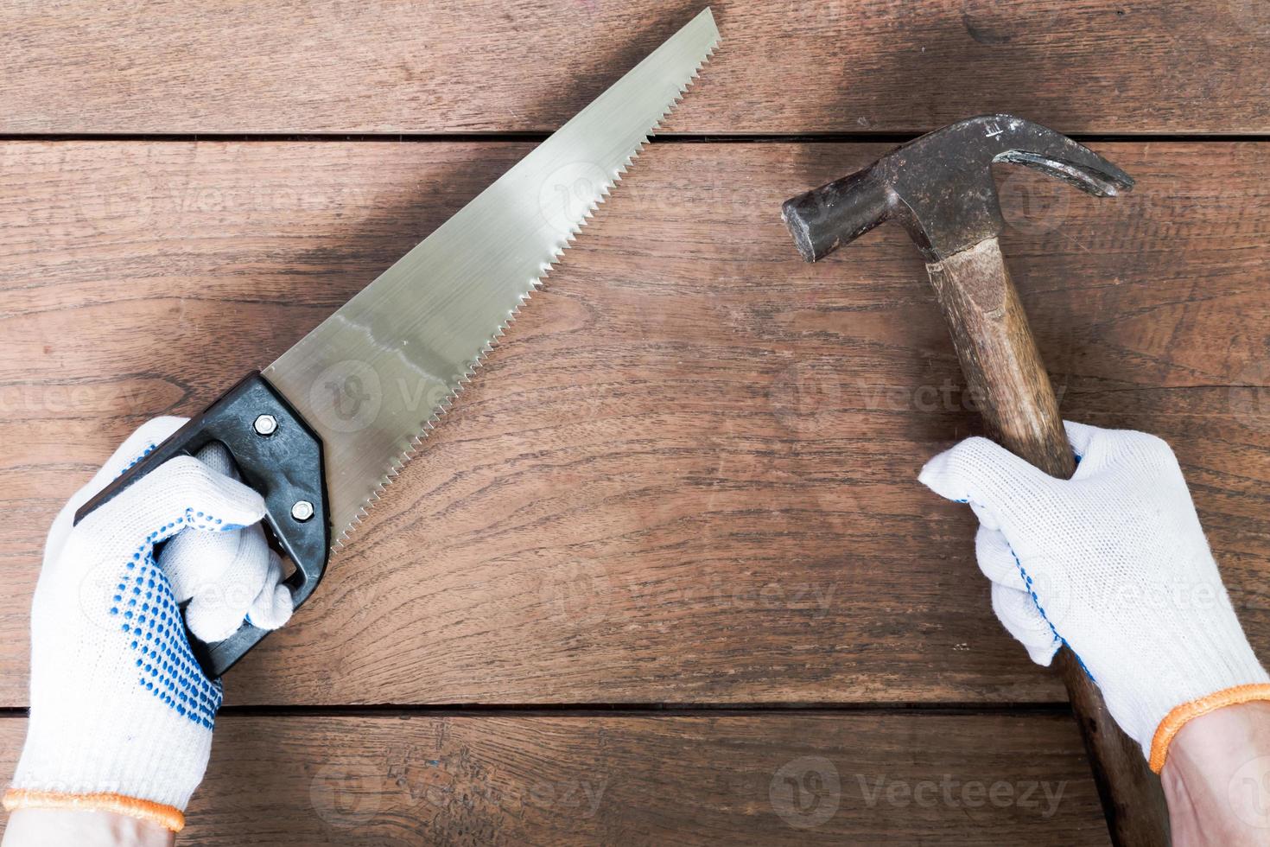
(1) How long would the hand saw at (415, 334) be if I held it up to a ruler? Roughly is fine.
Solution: 37 cm.
